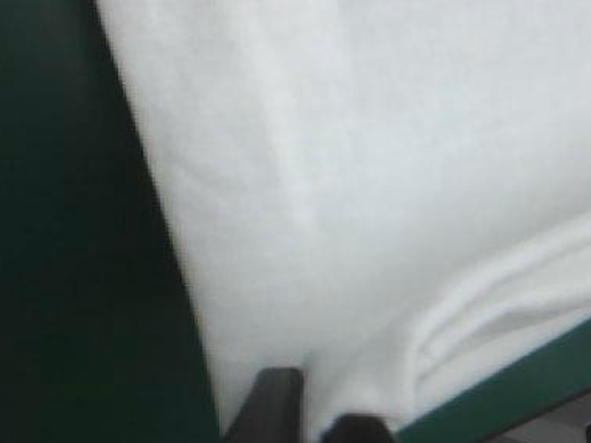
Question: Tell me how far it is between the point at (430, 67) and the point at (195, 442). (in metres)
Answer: About 0.104 metres

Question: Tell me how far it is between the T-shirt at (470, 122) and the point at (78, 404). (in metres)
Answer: About 0.109 metres

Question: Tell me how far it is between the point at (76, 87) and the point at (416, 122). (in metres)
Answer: About 0.073 metres

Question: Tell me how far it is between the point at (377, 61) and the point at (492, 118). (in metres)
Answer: About 0.034 metres

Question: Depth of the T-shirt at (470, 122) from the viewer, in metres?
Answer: About 0.177 metres

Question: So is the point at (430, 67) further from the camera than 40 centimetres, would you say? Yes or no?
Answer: No

